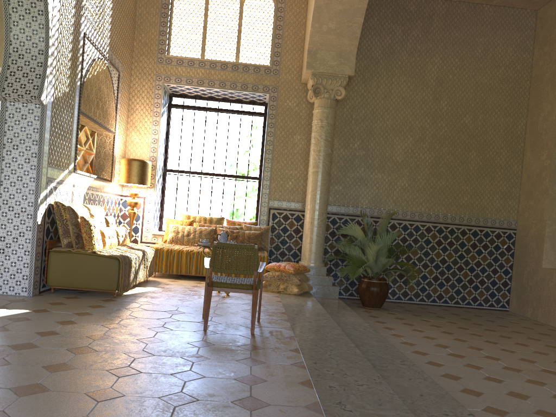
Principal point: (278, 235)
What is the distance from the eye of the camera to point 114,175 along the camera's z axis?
11.9 metres

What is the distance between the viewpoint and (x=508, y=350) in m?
8.51

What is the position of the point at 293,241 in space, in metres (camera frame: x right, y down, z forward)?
(0.42, 0.16, 13.03)

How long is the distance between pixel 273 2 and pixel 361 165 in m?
5.04

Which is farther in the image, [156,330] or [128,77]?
[128,77]

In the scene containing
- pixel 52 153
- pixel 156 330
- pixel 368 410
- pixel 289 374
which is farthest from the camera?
pixel 52 153

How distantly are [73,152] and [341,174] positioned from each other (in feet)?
22.5

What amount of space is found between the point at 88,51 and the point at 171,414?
819 cm

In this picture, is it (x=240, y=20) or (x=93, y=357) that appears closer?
(x=93, y=357)

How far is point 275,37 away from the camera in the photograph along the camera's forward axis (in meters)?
12.8

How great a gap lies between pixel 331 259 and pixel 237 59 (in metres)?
6.01

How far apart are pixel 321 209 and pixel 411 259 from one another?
123 inches

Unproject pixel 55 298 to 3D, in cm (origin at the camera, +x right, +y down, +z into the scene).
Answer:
(-361, 103, 781)

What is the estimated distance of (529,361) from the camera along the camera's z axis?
780 centimetres

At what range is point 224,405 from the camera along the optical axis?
3911 millimetres

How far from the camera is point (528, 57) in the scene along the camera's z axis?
13253mm

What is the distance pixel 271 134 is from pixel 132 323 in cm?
770

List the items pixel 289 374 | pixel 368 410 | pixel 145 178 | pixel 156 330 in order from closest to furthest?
pixel 368 410
pixel 289 374
pixel 156 330
pixel 145 178

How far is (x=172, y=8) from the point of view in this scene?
12.9m

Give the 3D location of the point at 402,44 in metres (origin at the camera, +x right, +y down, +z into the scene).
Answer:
(3.37, -5.17, 13.05)

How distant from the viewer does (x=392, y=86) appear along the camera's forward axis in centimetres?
1306

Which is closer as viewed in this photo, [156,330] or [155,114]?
[156,330]

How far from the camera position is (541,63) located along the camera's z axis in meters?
12.8
